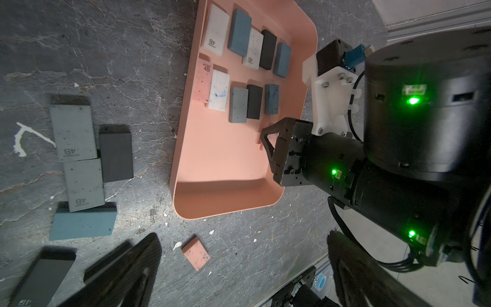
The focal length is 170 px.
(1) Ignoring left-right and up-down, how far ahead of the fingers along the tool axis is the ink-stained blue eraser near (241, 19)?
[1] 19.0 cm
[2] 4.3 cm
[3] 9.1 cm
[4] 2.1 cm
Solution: 1
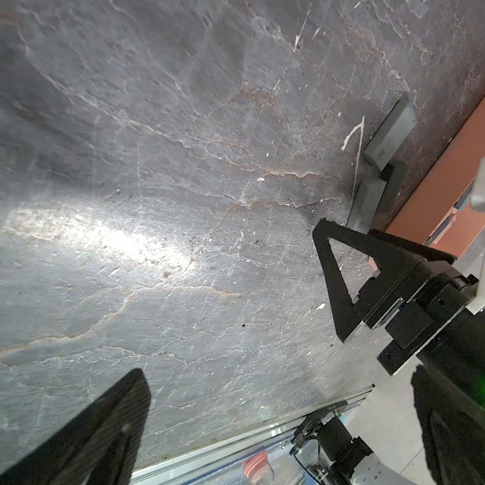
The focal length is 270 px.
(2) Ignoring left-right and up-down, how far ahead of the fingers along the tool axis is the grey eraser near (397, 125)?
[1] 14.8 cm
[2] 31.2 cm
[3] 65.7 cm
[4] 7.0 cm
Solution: 1
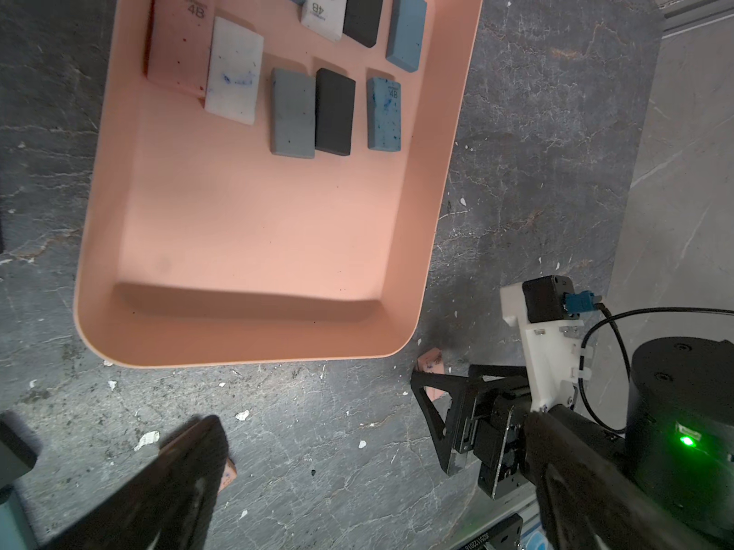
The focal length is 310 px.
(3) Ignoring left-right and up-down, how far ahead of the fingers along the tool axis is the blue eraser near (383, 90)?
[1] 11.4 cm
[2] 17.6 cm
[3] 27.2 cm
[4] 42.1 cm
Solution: 2
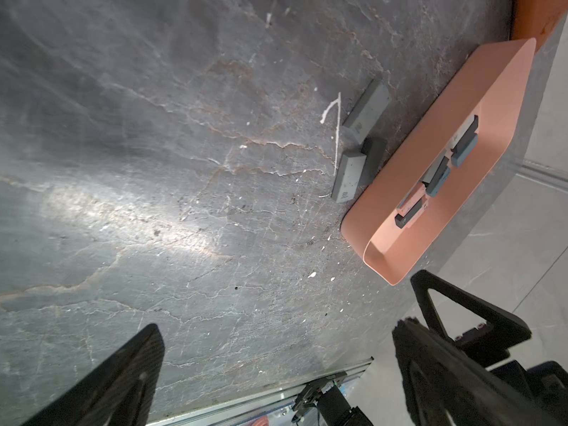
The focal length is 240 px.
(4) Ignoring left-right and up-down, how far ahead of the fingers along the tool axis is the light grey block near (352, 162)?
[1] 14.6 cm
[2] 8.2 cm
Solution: 1
